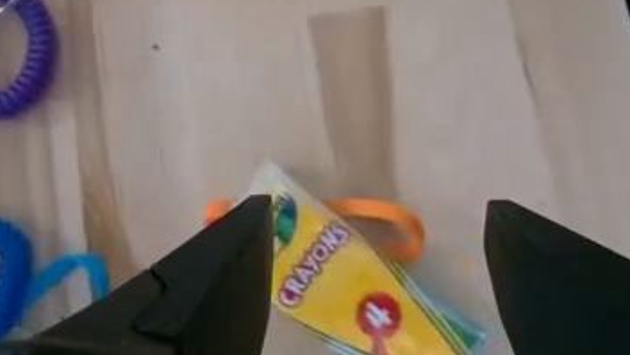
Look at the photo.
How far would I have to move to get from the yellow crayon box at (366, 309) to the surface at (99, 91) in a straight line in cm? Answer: 12.9
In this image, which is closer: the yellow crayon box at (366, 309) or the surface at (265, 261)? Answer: surface at (265, 261)
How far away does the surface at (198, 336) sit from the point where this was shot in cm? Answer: 6.6
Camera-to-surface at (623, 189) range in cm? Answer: 22.3
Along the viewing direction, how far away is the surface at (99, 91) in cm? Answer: 22.2
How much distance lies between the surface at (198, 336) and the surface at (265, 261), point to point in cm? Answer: 3.1
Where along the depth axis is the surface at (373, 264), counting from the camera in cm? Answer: 20.1
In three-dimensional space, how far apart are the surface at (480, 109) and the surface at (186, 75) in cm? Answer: 11.6
